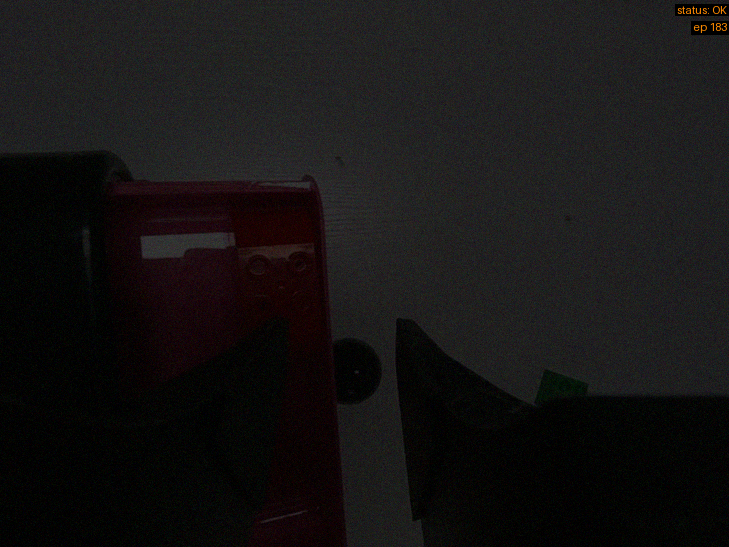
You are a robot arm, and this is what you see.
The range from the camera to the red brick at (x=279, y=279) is 6.8 inches.
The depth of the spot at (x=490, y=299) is 14.8 inches.
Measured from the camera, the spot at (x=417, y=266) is 14.3 inches away.
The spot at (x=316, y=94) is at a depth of 13.5 inches.
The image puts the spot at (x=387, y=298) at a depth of 14.1 inches.
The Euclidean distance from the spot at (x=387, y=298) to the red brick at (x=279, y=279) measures 7.6 inches.
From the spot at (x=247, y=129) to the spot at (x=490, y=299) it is 9.3 inches.
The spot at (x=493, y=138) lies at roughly 14.7 inches from the camera.
